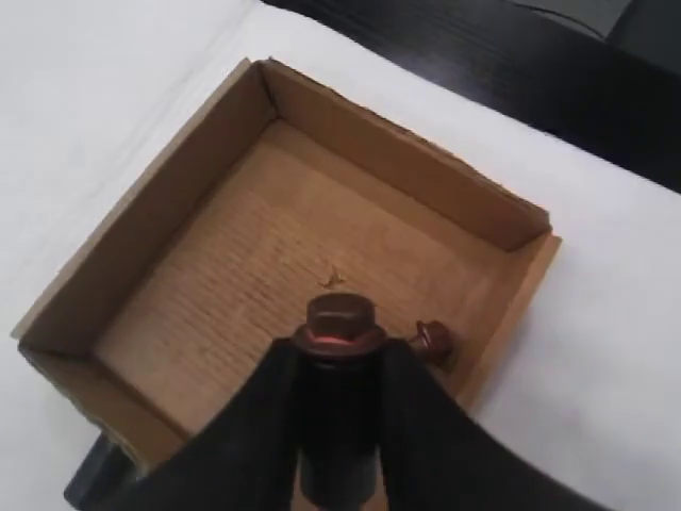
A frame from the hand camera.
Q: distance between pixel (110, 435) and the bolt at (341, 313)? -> 133 mm.
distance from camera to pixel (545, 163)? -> 260 mm.
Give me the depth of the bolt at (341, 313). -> 109 mm.
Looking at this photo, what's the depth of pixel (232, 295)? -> 243 mm.
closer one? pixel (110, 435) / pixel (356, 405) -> Pixel (356, 405).
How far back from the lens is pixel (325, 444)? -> 106 mm.
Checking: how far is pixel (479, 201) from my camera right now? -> 222 mm.
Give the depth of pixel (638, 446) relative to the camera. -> 214 mm.
